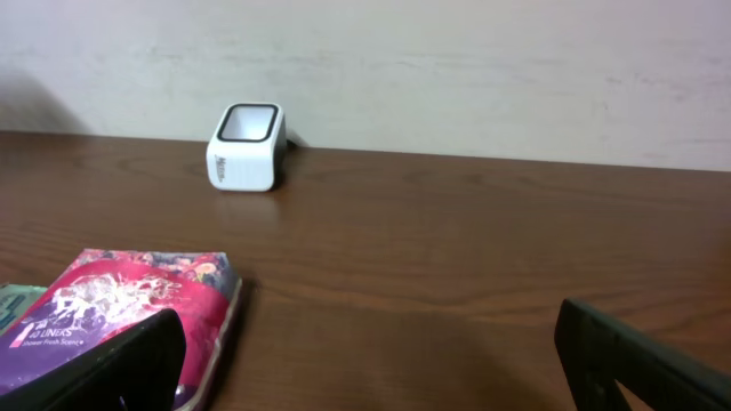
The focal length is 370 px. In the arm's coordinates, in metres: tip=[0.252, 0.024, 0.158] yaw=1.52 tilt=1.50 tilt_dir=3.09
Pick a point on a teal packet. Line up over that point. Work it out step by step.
Teal packet: pixel (18, 296)
Spot straight below the gripper: below the picture
Gap right in the picture ≈ -0.264 m
Gap up in the picture ≈ 0.144 m
Picture right, in the arm's axes = (cos(yaw), sin(yaw)) = (cos(1.52), sin(1.52)) = (0.051, 0.999)
Picture up, in the arm's axes = (-sin(yaw), cos(yaw)) = (-0.999, 0.051)
Move = gap right × picture right + gap up × picture up = -0.264 × (0.051, 0.999) + 0.144 × (-0.999, 0.051) = (-0.157, -0.256) m
Target = tip + move = (0.252, 0.024) + (-0.157, -0.256) = (0.095, -0.232) m
Distance to move = √((-0.157)² + (-0.256)²) = 0.300 m
Lined up before the move (within 0.02 m)? 0.300 ≥ 0.02, so no
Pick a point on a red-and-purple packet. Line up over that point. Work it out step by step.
Red-and-purple packet: pixel (115, 285)
Spot straight below the gripper: below the picture
Gap right in the picture ≈ -0.172 m
Gap up in the picture ≈ 0.128 m
Picture right, in the arm's axes = (cos(yaw), sin(yaw)) = (cos(1.52), sin(1.52)) = (0.051, 0.999)
Picture up, in the arm's axes = (-sin(yaw), cos(yaw)) = (-0.999, 0.051)
Move = gap right × picture right + gap up × picture up = -0.172 × (0.051, 0.999) + 0.128 × (-0.999, 0.051) = (-0.137, -0.165) m
Target = tip + move = (0.252, 0.024) + (-0.137, -0.165) = (0.115, -0.141) m
Distance to move = √((-0.137)² + (-0.165)²) = 0.214 m
Lined up before the move (within 0.02 m)? 0.214 ≥ 0.02, so no
